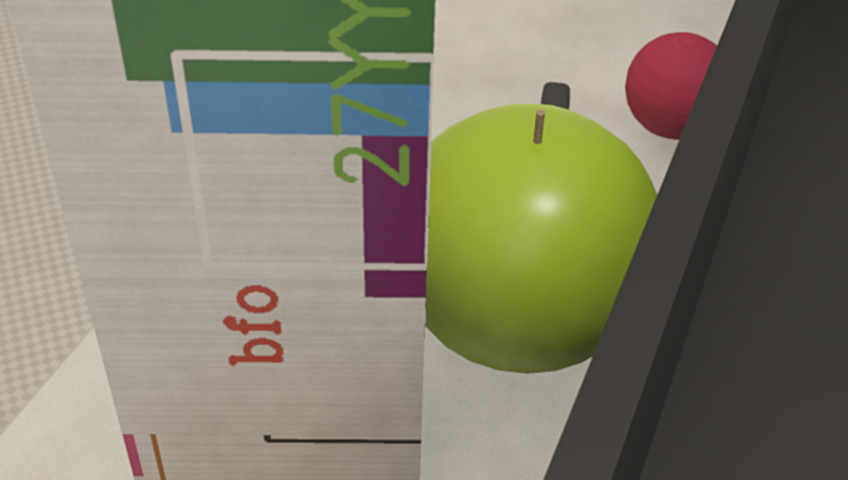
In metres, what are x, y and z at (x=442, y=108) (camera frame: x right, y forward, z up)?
(0.007, 0.459, 0.051)

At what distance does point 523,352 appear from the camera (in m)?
0.33

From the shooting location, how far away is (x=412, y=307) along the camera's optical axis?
0.23 m

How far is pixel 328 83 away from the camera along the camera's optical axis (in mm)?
194

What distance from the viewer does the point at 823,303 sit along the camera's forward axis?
385 millimetres

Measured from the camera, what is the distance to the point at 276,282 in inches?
8.93

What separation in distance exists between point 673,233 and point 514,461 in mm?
125

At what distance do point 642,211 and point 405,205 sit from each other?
133 mm

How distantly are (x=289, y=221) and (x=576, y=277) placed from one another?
4.79 inches

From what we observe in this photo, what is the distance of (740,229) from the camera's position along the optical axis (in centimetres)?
41.0

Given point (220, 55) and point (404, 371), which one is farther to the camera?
point (404, 371)

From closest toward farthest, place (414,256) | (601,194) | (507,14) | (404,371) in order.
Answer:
(414,256), (404,371), (601,194), (507,14)

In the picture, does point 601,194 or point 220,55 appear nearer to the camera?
point 220,55

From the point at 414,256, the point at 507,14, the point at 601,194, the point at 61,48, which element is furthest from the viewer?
the point at 507,14

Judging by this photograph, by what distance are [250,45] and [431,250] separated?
145 mm

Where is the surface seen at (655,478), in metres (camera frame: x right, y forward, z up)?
(0.066, 0.336, -0.068)

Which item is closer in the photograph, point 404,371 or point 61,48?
point 61,48

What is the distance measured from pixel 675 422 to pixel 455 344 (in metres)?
0.07

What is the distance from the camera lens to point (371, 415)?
0.26 metres

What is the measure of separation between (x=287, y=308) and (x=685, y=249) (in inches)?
3.14

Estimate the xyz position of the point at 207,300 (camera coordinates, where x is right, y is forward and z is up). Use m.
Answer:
(-0.042, 0.230, -0.012)

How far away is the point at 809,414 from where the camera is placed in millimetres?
353

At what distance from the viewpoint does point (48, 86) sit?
0.19 meters
